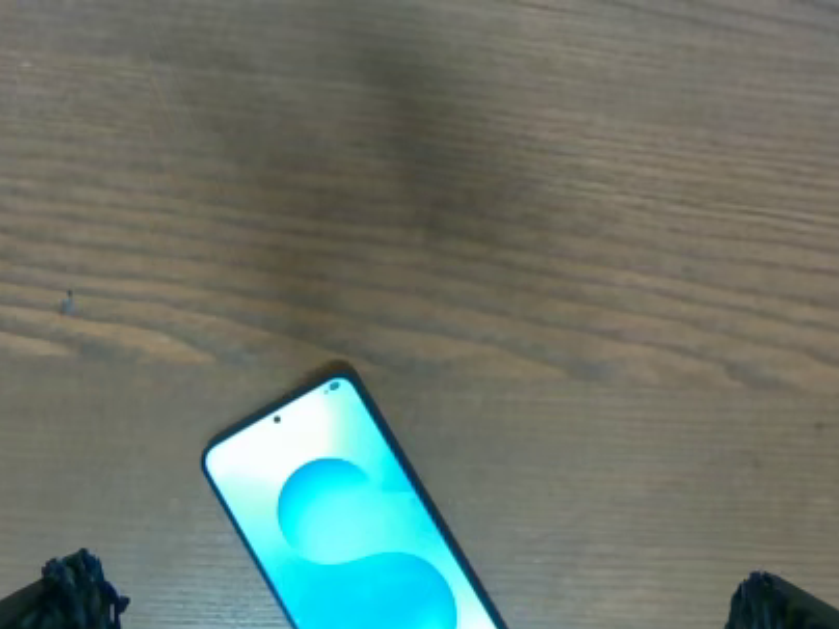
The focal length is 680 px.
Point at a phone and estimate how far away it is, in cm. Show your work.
Position in the image: (399, 625)
Edge pixels: (285, 614), (442, 522)
Span in pixels = √((442 - 285)² + (614 - 522)²) = 182 px
True span ≈ 7.6 cm
Distance from the camera = focal length × true span / span in pixels = 680 × 7.6 / 182 = 28.4 cm
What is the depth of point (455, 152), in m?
0.326
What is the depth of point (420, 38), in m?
0.333
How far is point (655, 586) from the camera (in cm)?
30.6
